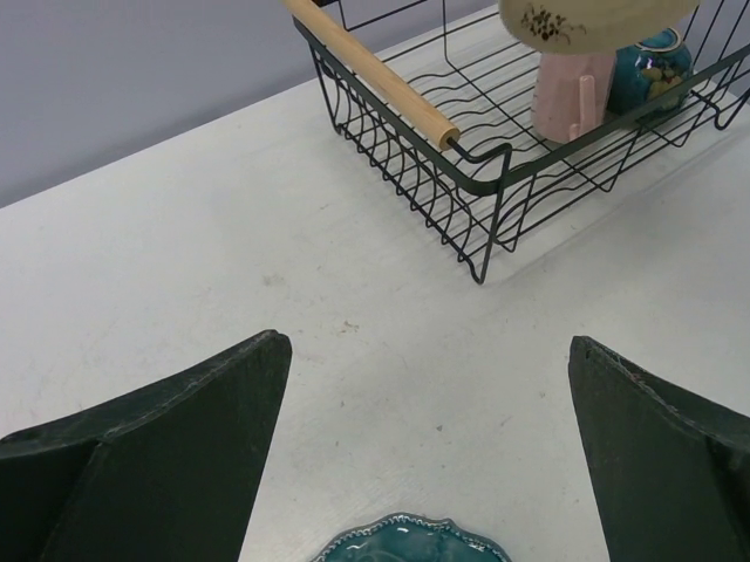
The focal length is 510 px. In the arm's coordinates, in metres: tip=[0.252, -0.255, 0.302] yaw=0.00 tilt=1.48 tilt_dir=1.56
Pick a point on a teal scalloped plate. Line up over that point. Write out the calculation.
Teal scalloped plate: pixel (407, 537)
Spot straight below the gripper: (429, 516)
Gap right in the image: about -0.016 m
Gap up in the image: about -0.017 m
Image right, in the arm's axes = (cos(yaw), sin(yaw)) = (cos(0.00), sin(0.00)) = (1.000, 0.000)
Image up, in the arm's axes = (-sin(yaw), cos(yaw)) = (0.000, 1.000)
Move = gap right * image right + gap up * image up = -0.016 * (1.000, 0.000) + (-0.017) * (0.000, 1.000) = (-0.016, -0.017) m
New position = tip + move = (0.252, -0.255) + (-0.016, -0.017) = (0.236, -0.272) m
Length of the move = sqrt((-0.016)^2 + (-0.017)^2) = 0.023 m
Already lined up (within 0.02 m)? 0.023 >= 0.02, so no
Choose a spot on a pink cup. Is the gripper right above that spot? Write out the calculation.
Pink cup: pixel (575, 75)
Spot straight below the gripper: (429, 516)
Gap right in the image: about 0.137 m
Gap up in the image: about 0.388 m
Image right, in the arm's axes = (cos(yaw), sin(yaw)) = (cos(0.00), sin(0.00)) = (1.000, 0.000)
Image up, in the arm's axes = (-sin(yaw), cos(yaw)) = (0.000, 1.000)
Move = gap right * image right + gap up * image up = 0.137 * (1.000, 0.000) + 0.388 * (0.000, 1.000) = (0.137, 0.388) m
New position = tip + move = (0.252, -0.255) + (0.137, 0.388) = (0.389, 0.133) m
Length of the move = sqrt(0.137^2 + 0.388^2) = 0.411 m
Lined up (within 0.02 m)? 0.411 >= 0.02, so no
